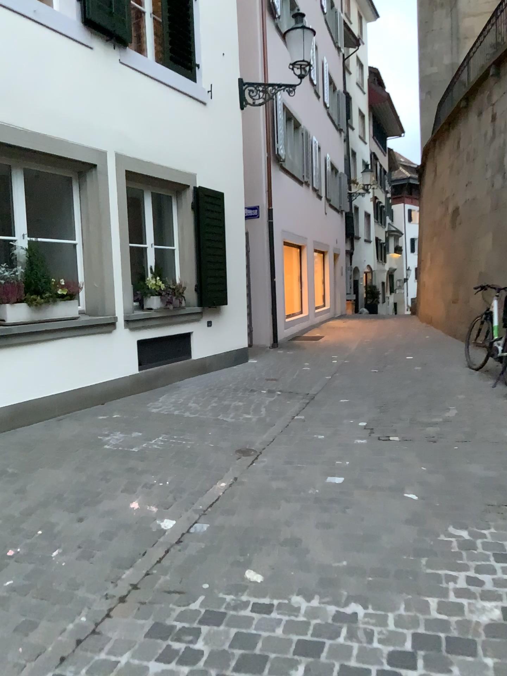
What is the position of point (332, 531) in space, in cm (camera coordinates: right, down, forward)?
(40, 101, 282)

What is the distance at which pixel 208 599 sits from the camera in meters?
2.30

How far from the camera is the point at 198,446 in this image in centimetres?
432

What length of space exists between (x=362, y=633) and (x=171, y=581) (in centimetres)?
88

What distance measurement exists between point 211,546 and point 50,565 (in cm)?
75

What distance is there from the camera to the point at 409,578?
2.32 meters

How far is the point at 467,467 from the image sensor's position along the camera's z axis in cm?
353

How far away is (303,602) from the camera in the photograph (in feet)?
7.28

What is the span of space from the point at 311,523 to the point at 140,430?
7.10ft

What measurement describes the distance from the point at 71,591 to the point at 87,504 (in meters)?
0.87

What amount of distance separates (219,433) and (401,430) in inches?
58.3

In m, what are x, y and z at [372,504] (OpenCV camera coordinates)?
(0.66, 0.96, 3.09)

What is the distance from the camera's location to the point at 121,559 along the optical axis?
8.69ft

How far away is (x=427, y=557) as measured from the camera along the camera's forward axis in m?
2.48

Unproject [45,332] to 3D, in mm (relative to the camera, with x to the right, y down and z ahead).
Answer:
(-1838, 19, 4953)

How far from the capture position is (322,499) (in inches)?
127

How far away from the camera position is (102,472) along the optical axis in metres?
3.73
